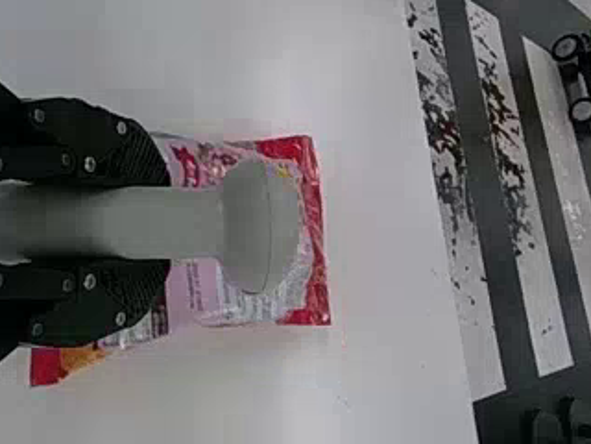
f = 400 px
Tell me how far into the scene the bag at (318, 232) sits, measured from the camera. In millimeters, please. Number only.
370
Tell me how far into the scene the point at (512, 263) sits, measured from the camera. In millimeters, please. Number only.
2100
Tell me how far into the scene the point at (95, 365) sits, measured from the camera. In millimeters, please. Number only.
278
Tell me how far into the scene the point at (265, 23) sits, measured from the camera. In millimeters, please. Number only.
448
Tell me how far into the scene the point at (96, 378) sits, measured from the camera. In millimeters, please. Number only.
277
